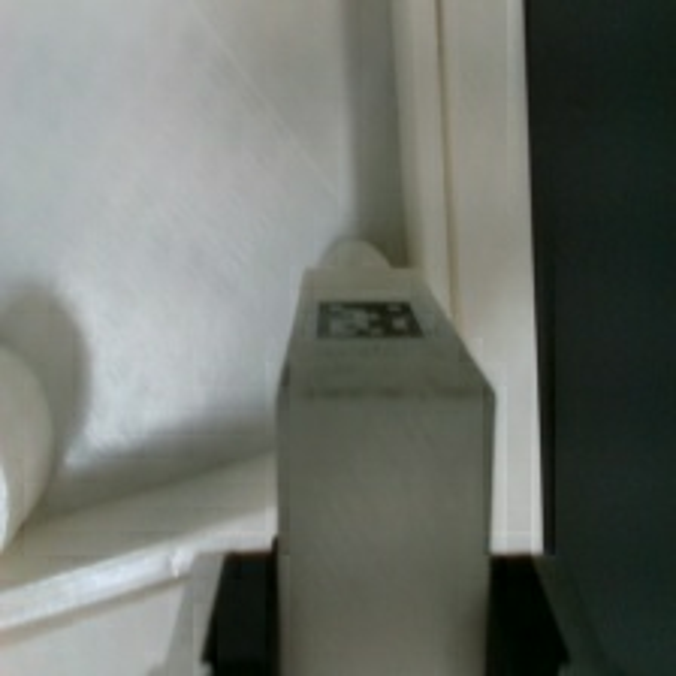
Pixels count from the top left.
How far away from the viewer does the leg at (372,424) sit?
6.4 cm
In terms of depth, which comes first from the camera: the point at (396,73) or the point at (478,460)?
The point at (478,460)
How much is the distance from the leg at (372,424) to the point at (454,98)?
7.5 cm
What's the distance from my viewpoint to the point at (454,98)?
12.2 cm
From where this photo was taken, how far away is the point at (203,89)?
14.4 cm
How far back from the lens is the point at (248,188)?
14.9 cm
